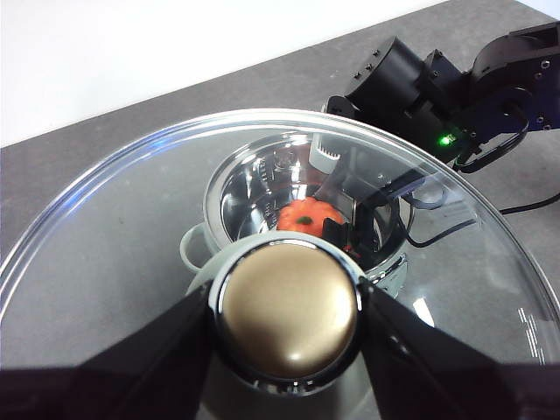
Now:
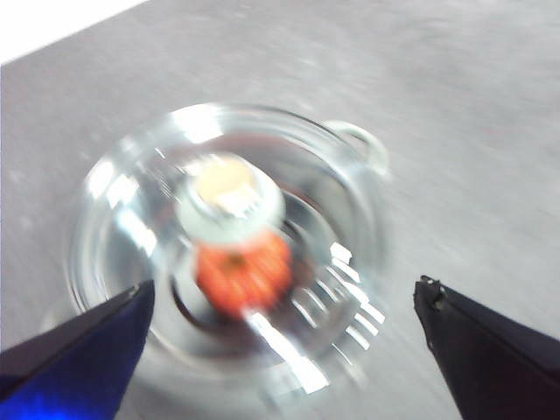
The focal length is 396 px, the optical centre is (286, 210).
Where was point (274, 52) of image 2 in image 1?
hidden
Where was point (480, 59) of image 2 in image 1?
hidden
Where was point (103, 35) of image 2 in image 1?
[231, 82]
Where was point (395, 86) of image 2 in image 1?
hidden
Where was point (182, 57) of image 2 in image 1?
[285, 100]
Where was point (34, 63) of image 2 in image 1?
[181, 95]
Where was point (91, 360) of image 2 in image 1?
on the gripper
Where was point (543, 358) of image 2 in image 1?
on the gripper
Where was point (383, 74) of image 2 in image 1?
hidden
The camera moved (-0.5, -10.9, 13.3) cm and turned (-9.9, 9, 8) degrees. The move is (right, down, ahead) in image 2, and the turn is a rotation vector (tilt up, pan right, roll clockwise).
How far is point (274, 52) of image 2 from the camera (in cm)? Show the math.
Same point in image 1: hidden, so can't triangulate
Depth by eye ~ 60.1 cm
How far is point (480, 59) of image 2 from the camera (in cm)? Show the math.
Same point in image 1: hidden, so can't triangulate
Depth by eye ~ 60.5 cm
